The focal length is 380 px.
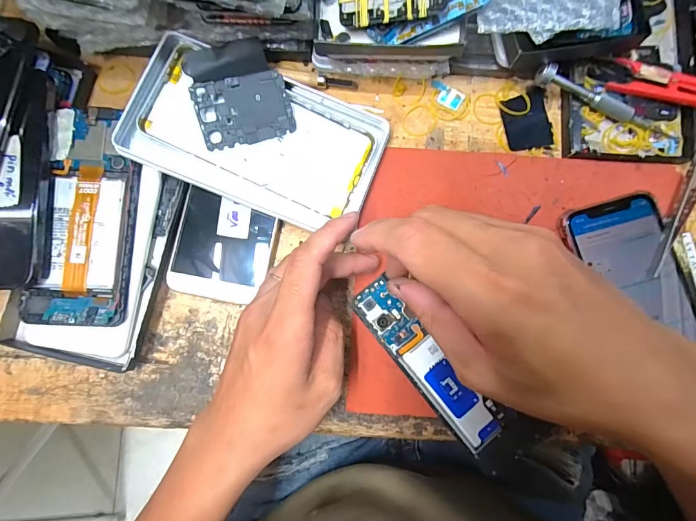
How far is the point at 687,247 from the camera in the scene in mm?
294

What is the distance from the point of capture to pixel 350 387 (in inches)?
11.10

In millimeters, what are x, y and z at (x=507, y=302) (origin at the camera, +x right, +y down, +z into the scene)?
(61, 16, 147)

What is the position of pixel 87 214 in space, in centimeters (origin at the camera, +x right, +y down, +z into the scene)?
(-18.6, -3.3, 27.4)

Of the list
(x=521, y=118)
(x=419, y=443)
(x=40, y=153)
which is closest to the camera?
(x=40, y=153)

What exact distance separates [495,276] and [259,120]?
0.708 ft

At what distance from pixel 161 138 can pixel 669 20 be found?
1.366 feet

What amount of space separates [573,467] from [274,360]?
0.420m

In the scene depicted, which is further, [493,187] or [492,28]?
[493,187]

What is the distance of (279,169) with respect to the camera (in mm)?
290

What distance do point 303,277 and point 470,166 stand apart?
170mm

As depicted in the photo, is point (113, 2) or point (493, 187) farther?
point (493, 187)

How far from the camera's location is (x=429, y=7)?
0.799 feet

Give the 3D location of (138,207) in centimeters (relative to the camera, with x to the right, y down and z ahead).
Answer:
(-15.4, -3.9, 28.2)

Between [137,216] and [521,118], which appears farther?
[521,118]

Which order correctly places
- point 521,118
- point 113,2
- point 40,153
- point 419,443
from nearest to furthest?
1. point 113,2
2. point 40,153
3. point 521,118
4. point 419,443

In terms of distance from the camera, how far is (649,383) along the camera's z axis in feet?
0.501

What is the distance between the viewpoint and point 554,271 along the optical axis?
156 millimetres

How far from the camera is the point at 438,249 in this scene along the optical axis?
16.0 cm

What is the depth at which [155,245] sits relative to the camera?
0.291 meters

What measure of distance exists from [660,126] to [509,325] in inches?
10.98

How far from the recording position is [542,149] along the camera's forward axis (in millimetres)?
309

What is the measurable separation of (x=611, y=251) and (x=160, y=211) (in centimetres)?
34.0
